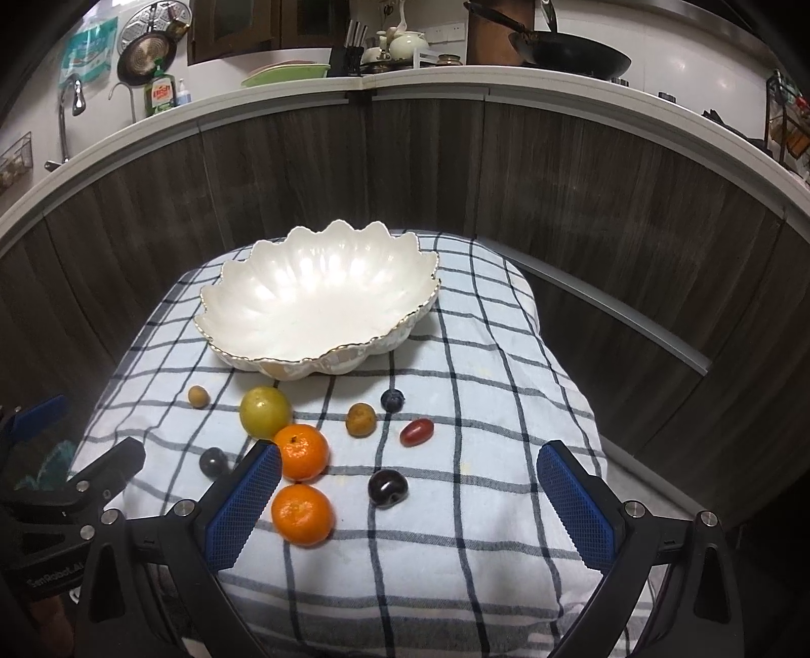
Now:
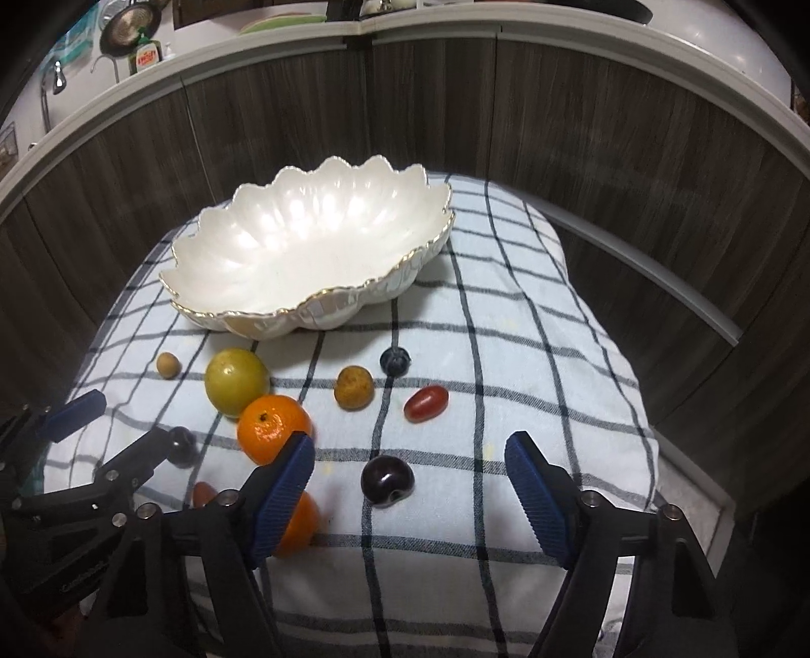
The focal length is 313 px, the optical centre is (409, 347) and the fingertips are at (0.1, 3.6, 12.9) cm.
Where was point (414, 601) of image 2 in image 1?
[409, 580]
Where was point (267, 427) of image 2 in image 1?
[296, 447]
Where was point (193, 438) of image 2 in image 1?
[226, 457]
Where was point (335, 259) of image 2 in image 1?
[343, 315]
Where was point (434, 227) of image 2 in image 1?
[424, 291]
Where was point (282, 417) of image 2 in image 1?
[308, 440]
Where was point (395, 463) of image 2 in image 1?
[394, 474]
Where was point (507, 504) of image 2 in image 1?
[479, 506]
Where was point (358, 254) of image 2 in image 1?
[361, 311]
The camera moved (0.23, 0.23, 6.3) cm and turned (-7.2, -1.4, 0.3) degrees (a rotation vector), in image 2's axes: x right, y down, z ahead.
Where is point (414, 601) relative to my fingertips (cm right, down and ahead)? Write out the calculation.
Match in image 1: (409, 580)
Lens distortion: too large to triangulate
Depth ~ 12.3 cm
Right of the camera ~ 0.3 cm
Down from the camera ~ 13.2 cm
From the fingertips = (right, down, depth) - fingertips = (0.3, 13.2, 12.3) - (0.1, 3.6, 12.9) = (0.2, 9.6, -0.6) cm
Between the fingers? no
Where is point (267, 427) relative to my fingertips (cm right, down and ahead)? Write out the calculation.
Match in image 1: (296, 447)
Lens distortion: too large to triangulate
Depth ~ 15.7 cm
Right of the camera ~ -7.9 cm
Down from the camera ~ 4.4 cm
From the fingertips = (right, down, depth) - fingertips = (-7.9, 4.4, 15.7) - (0.1, 3.6, 12.9) = (-8.0, 0.8, 2.8) cm
Between the fingers? no
